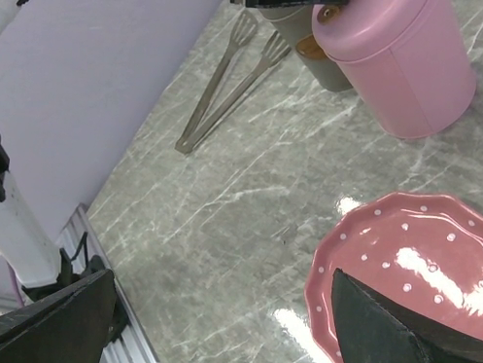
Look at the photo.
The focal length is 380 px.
Straight-line range from the fingertips to the pink scalloped plate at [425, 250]: 0.29 m.
Straight-line range from the fingertips to the pink lid at [368, 24]: 0.26 m.
